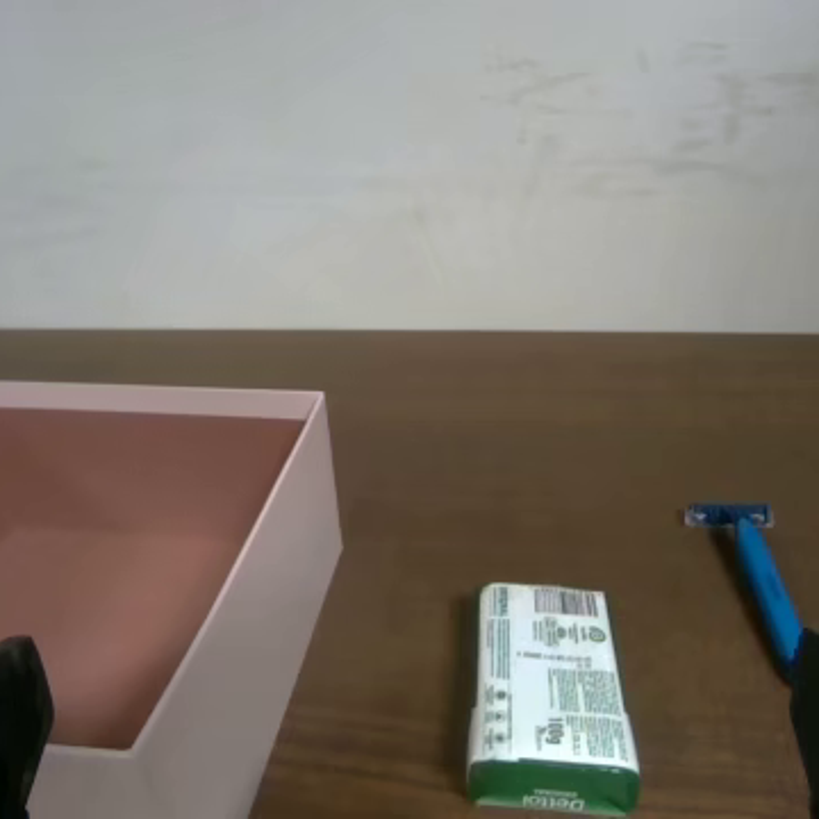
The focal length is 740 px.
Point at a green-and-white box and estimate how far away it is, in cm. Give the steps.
Position in the image: (551, 695)
Opposite edges: (474, 692), (624, 703)
Apparent size = √((624 - 474)² + (703 - 692)²) = 150 px
Real size ≈ 5.3 cm
Depth = focal length × real size / apparent size = 740 × 5.3 / 150 = 26.1 cm
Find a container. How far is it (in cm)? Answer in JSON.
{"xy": [249, 663], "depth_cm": 25.4}
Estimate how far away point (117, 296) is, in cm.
65.9
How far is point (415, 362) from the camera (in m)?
0.580
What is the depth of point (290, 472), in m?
0.293
